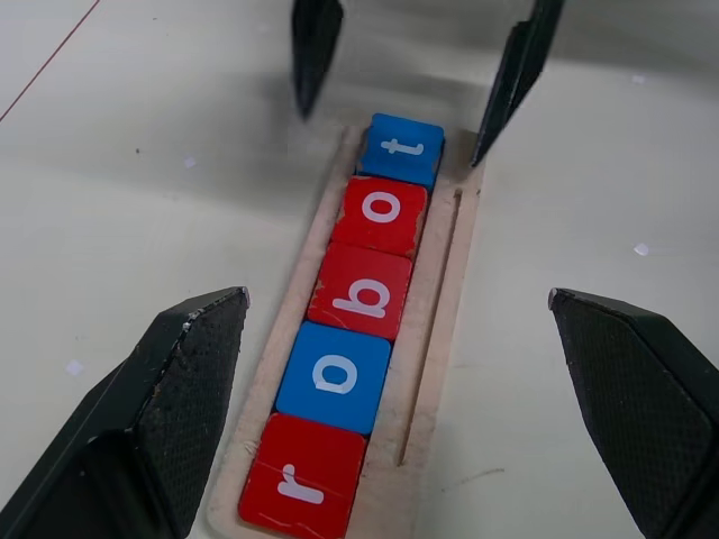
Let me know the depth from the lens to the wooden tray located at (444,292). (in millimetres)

Estimated at 160 millimetres.

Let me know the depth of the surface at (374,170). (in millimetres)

Estimated at 178 millimetres.

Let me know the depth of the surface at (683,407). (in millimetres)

Estimated at 62 millimetres.

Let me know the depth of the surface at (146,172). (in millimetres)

Estimated at 194 millimetres.

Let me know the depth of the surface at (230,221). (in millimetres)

Estimated at 179 millimetres.

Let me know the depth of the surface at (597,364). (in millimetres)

Estimated at 83 millimetres.

